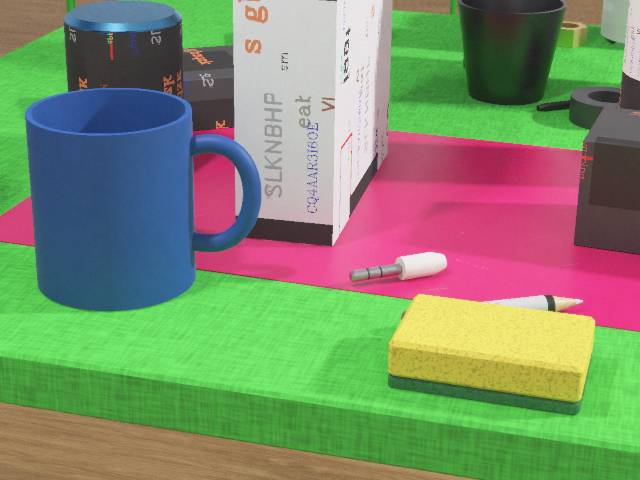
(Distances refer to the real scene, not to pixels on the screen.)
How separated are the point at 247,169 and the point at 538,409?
0.20m

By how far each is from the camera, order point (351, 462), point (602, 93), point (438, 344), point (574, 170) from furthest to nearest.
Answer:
point (351, 462) > point (602, 93) > point (574, 170) > point (438, 344)

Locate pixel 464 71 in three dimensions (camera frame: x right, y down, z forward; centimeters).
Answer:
(12.4, -14.5, 113.5)

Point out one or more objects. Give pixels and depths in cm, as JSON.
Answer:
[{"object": "mug", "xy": [123, 197], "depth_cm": 66.0}, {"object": "plug", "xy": [404, 267], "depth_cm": 71.8}]

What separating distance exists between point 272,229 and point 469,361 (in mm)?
208

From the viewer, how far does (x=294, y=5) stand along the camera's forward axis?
717 millimetres

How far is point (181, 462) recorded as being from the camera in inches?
75.30

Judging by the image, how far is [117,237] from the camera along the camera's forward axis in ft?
2.19

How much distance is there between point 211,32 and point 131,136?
2.042 feet

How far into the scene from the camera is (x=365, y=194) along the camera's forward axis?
0.85 meters

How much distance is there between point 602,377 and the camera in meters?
0.62

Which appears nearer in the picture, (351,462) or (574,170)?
(574,170)

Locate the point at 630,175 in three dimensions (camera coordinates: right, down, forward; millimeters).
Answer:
(175, -36, 746)

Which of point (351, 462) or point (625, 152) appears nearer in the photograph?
point (625, 152)

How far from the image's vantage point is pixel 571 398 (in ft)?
1.92

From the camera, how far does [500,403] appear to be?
59.8 cm

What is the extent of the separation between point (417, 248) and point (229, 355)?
169mm

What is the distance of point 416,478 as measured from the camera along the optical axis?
188.1 cm
